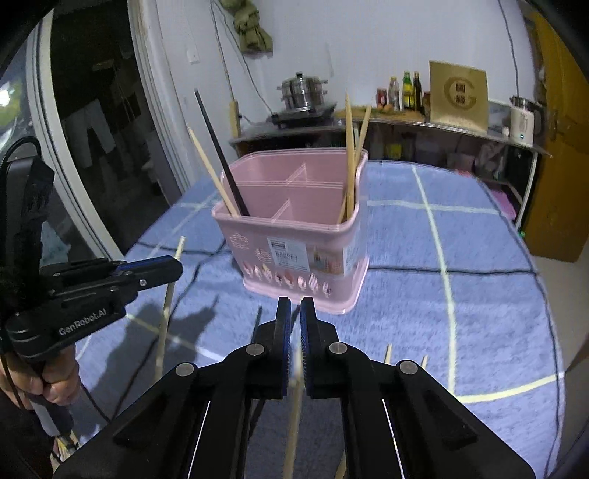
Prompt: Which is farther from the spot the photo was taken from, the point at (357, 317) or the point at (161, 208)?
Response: The point at (161, 208)

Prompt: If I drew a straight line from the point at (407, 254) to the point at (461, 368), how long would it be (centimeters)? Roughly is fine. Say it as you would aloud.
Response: Sixteen centimetres

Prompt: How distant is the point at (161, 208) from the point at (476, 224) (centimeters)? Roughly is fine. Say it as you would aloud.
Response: Two hundred seventy-nine centimetres

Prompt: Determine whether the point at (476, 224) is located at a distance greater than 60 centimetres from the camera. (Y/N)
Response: N

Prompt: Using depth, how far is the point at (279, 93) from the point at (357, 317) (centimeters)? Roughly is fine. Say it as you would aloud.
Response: One hundred sixty-six centimetres

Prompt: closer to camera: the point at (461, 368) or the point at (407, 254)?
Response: The point at (461, 368)

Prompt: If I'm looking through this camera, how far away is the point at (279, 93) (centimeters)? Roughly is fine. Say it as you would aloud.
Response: One hundred thirty-seven centimetres

